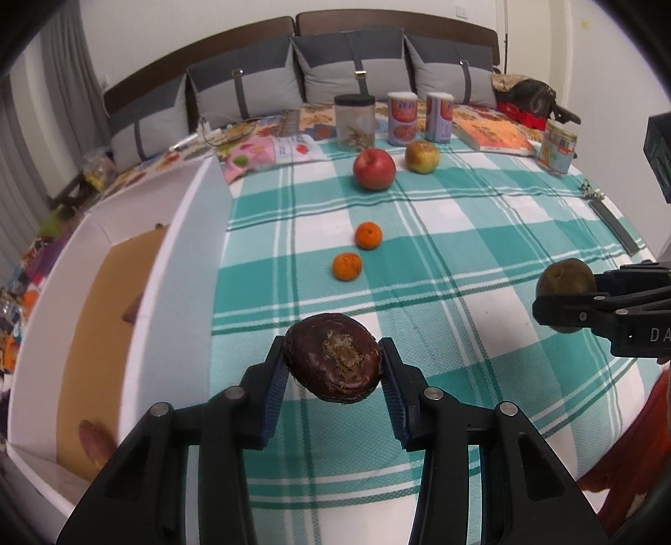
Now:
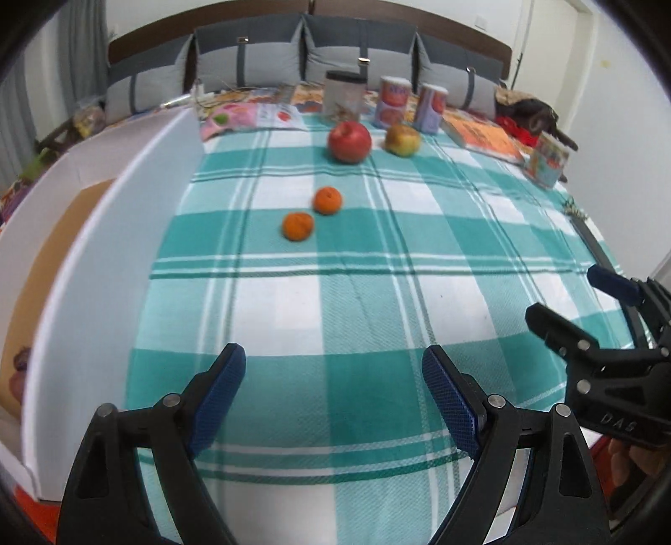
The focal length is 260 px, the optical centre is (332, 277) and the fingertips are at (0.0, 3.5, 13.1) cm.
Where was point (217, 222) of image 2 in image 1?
[267, 271]
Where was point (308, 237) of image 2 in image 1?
[358, 276]
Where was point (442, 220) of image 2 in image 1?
[475, 235]
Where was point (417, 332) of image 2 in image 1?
[470, 349]
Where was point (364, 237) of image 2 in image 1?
[408, 266]
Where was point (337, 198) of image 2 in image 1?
[377, 232]
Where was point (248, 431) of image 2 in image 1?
[333, 462]
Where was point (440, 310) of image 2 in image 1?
[487, 326]
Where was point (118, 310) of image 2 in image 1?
[190, 372]
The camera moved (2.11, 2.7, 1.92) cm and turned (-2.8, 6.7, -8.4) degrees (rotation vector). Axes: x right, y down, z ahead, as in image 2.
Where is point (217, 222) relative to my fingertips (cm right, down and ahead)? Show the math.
In image 1: (267, 271)
Lens distortion: too large to triangulate
Depth by eye ≈ 27.5 cm
Right of the camera ≈ -13.2 cm
Down from the camera ≈ -6.4 cm
From the fingertips = (right, down, depth) − fingertips = (-13.2, -6.4, 27.5) − (0.0, 3.5, 13.1) = (-13.2, -9.9, 14.4) cm
Is that point where the fingertips would close? no
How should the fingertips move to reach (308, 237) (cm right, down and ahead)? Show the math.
In image 1: (358, 276)
Lens distortion: small
Corrected for the turn = (358, 276) rotated by (2.8, -6.7, 8.4) degrees = (328, 265)
Disparity in y = 265 − 237 = 28 px
Pixels from centre = 265 − 277 = -12 px
Depth = (focal length × move down − pixels from centre × move ahead) / disparity = (260 × 2.7 − (-12) × 1.92) / 28 = (702 − (-23.04)) / 28 = 725.04 / 28 = 25.9 cm
Right of the camera = (x − centre x) × depth / focal length = (308 − 332) × 25.9 / 260 = -2.4 cm
Down from the camera = (y − centre y) × depth / focal length = (237 − 277) × 25.9 / 260 = -4.0 cm
From the fingertips = (right, down, depth) − fingertips = (-2.4, -4.0, 25.9) − (0.0, 3.5, 13.1) = (-2.4, -7.5, 12.8) cm
Is that point where the fingertips would close? no
